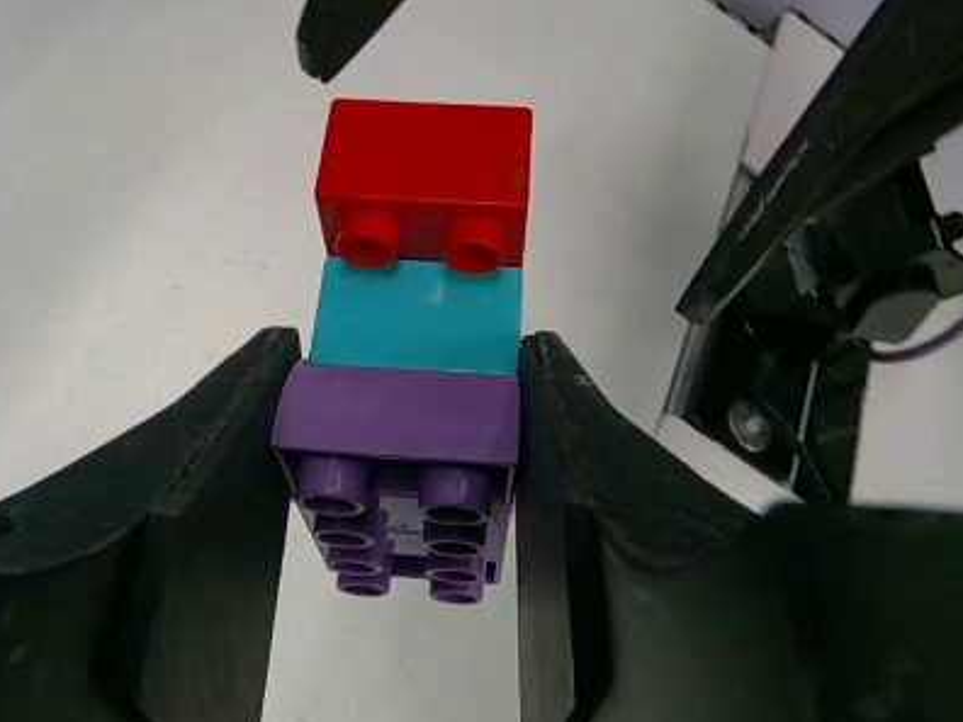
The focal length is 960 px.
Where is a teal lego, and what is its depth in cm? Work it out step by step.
Pixel: (414, 314)
Edge pixels: (319, 310), (521, 322)
Apparent size = √((521 − 319)² + (322 − 310)²) = 202 px
Physical size ≈ 3.0 cm
Depth = focal length × physical size ÷ apparent size = 960 × 3.0 ÷ 202 = 14.3 cm
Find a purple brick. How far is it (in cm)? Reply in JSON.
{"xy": [397, 460], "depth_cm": 11.9}
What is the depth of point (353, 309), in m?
0.141
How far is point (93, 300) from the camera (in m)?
0.409
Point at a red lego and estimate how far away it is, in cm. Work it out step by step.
Pixel: (424, 181)
Edge pixels: (317, 180), (526, 192)
Apparent size = √((526 − 317)² + (192 − 180)²) = 209 px
Physical size ≈ 3.0 cm
Depth = focal length × physical size ÷ apparent size = 960 × 3.0 ÷ 209 = 13.8 cm
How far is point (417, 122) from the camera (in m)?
0.143
